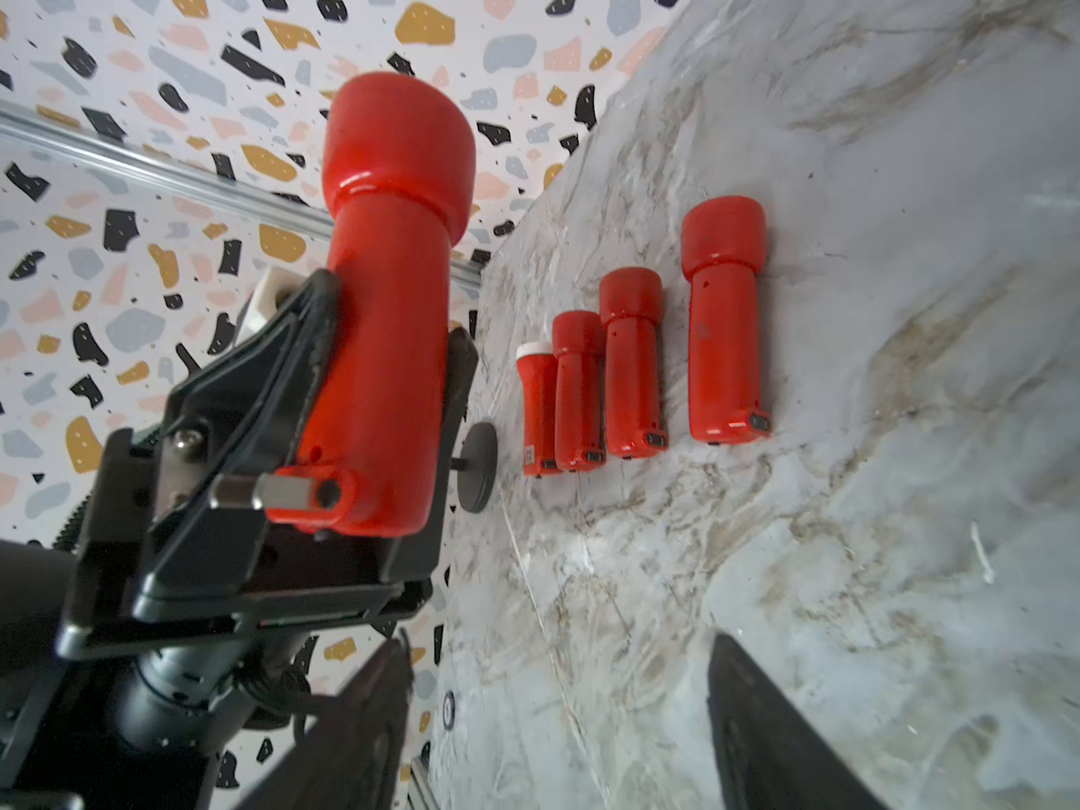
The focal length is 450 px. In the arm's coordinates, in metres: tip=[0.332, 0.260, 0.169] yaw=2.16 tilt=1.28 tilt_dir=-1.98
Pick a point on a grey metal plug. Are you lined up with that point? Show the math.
Grey metal plug: pixel (248, 491)
Spot straight below the gripper: (935, 660)
Offset right in the image ≈ -0.034 m
Offset up in the image ≈ 0.032 m
Image right, in the arm's axes = (cos(yaw), sin(yaw)) = (cos(2.16), sin(2.16)) = (-0.556, 0.831)
Image up, in the arm's axes = (-sin(yaw), cos(yaw)) = (-0.831, -0.556)
Move = offset right × image right + offset up × image up = -0.034 × (-0.556, 0.831) + 0.032 × (-0.831, -0.556) = (-0.008, -0.046) m
Goal = tip + move = (0.332, 0.260) + (-0.008, -0.046) = (0.324, 0.214) m
Length of the move = √((-0.008)² + (-0.046)²) = 0.047 m
Lined up (within 0.02 m)? 0.047 ≥ 0.02, so no
